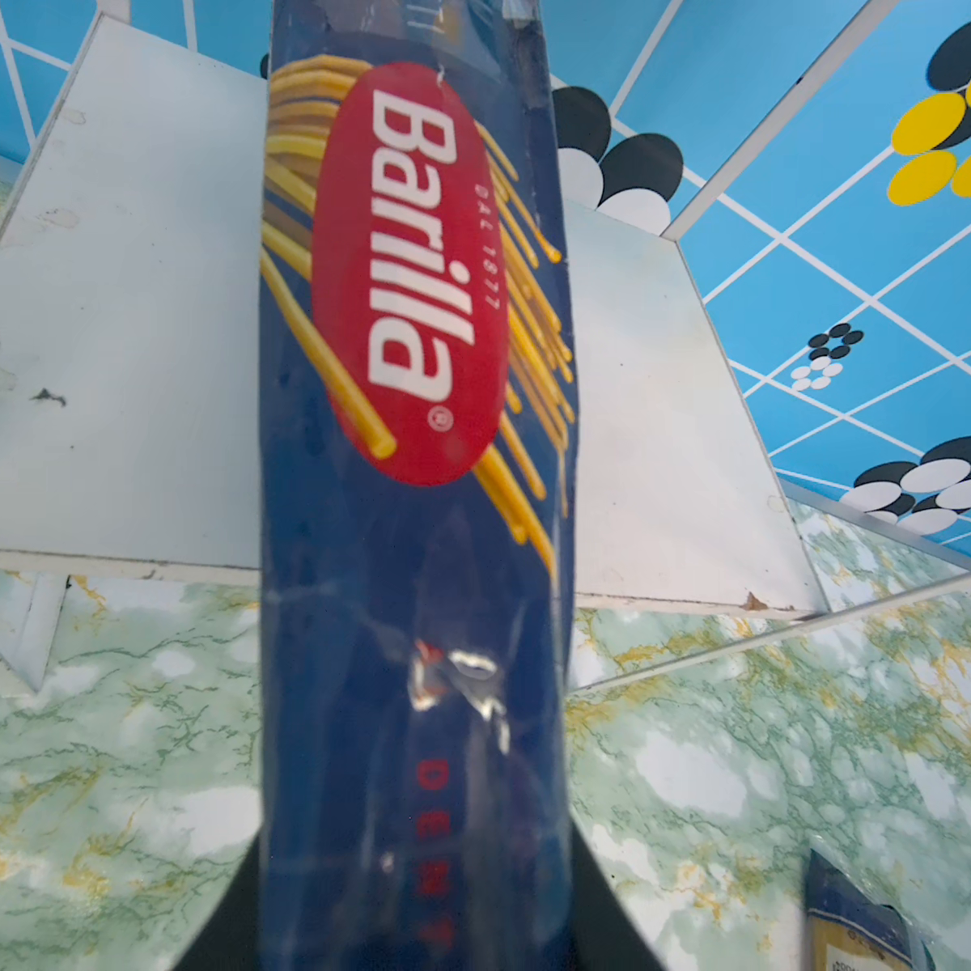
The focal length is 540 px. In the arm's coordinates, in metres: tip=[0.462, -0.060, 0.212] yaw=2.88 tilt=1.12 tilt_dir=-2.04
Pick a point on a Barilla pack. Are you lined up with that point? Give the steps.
Barilla pack: at (396, 773)
Where the gripper would land, going straight down: (236, 825)
Offset right in the image ≈ -0.020 m, after correcting for the viewing angle (in raw pixels, the point is right of the landing spot)
Offset up in the image ≈ -0.006 m, after correcting for the viewing angle (in raw pixels, the point is above the landing spot)
Image right, in the arm's axes = (cos(yaw), sin(yaw)) = (cos(2.88), sin(2.88)) = (-0.966, 0.259)
Image up, in the arm's axes = (-sin(yaw), cos(yaw)) = (-0.259, -0.966)
Move = offset right * image right + offset up * image up = -0.020 * (-0.966, 0.259) + (-0.006) * (-0.259, -0.966) = (0.021, 0.001) m
Goal = tip + move = (0.462, -0.060) + (0.021, 0.001) = (0.483, -0.059) m
Length of the move = sqrt(0.021^2 + 0.001^2) = 0.021 m
Lined up (within 0.02 m)? 0.021 >= 0.02, so no
